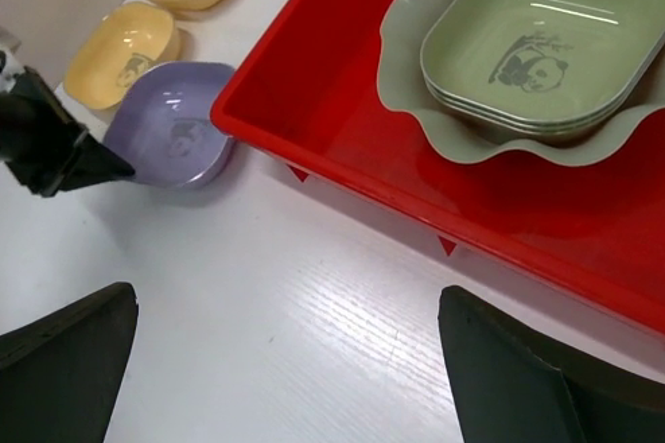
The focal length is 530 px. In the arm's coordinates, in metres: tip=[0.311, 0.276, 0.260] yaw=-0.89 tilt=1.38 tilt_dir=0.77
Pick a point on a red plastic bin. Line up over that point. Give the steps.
Red plastic bin: pixel (626, 239)
Where the gripper would land: (452, 418)
Offset right in the picture ≈ 0.124 m
Offset up in the picture ≈ 0.102 m
Picture right, in the arm's axes = (cos(yaw), sin(yaw)) = (cos(-0.89), sin(-0.89)) = (0.629, -0.777)
Picture up, in the arm's axes = (-sin(yaw), cos(yaw)) = (0.777, 0.629)
Move = offset right × picture right + offset up × picture up = 0.124 × (0.629, -0.777) + 0.102 × (0.777, 0.629) = (0.157, -0.032) m
Target = tip + move = (0.311, 0.276) + (0.157, -0.032) = (0.468, 0.244) m
Distance to move = √(0.157² + (-0.032)²) = 0.160 m
Already lined up (within 0.02 m)? 0.160 ≥ 0.02, so no
